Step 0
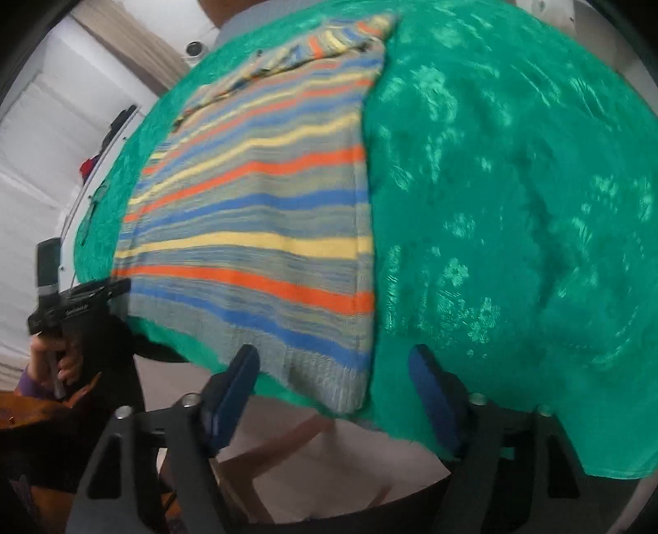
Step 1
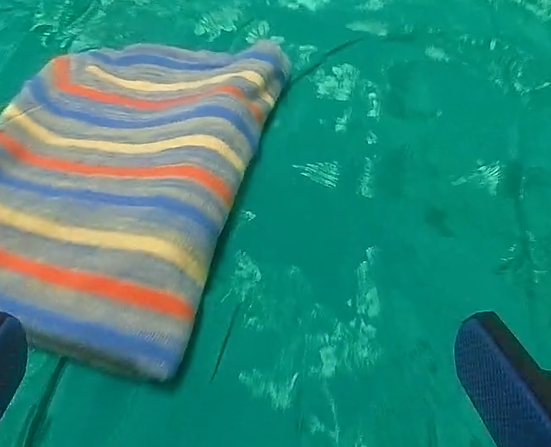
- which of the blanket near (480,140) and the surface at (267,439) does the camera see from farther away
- the blanket near (480,140)
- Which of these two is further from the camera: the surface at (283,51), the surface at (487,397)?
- the surface at (283,51)
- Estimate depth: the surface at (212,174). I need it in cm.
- 28.2 cm
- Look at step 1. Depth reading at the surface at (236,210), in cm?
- 28.8 cm
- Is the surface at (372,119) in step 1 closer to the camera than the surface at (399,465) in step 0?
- yes
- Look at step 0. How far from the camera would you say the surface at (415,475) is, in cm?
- 49.6 cm
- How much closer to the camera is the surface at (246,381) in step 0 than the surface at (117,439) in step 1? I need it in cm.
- 12.0 cm
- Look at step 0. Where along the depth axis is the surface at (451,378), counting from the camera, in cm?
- 7.7 cm
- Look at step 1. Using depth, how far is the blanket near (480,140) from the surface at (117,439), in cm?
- 28.7 cm
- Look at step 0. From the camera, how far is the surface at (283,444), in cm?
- 36.0 cm
